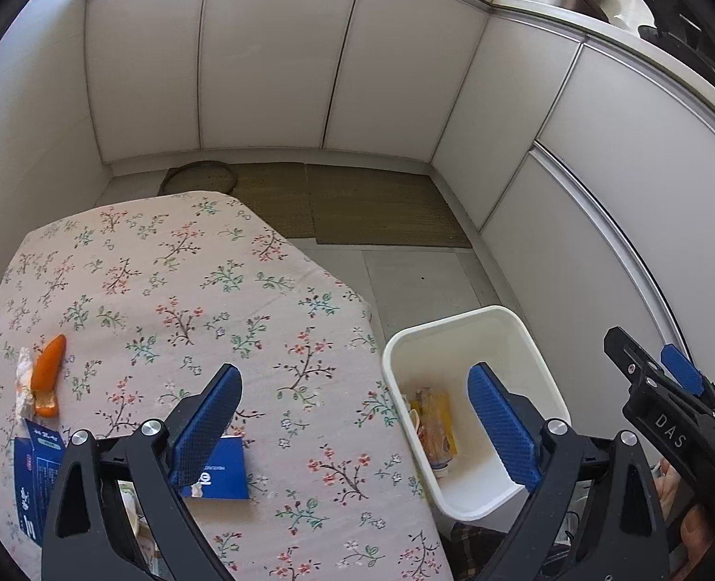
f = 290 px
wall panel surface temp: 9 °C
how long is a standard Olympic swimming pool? An Olympic swimming pool is 50 metres long.
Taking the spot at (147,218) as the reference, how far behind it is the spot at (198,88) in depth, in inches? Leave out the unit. 10.6
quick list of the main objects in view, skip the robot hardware floral tablecloth, white bin, plastic packaging, blue boxes, orange elongated object, brown mats
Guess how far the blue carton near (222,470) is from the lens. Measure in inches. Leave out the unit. 7.1
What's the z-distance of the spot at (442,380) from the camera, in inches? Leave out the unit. 19.4
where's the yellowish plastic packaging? in the white bin
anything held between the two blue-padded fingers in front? No, the fingers are open with nothing between them.
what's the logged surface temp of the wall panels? The wall panels are logged at 9 °C.
